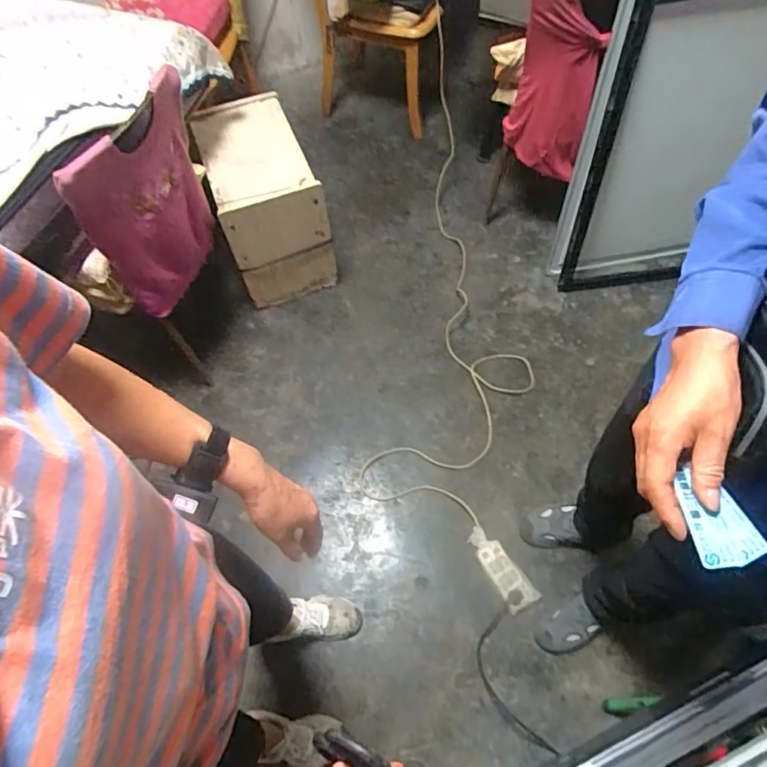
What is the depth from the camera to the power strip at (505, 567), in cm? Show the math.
Opposite edges: (474, 526), (528, 606)
Real size parallel to the image plane ≈ 25.8 cm
Apparent size = √((528 − 474)² + (606 − 526)²) = 97 px
Focal length ≈ 540 px
Depth = focal length × real size ÷ apparent size = 540 × 25.8 ÷ 97 = 143.6 cm
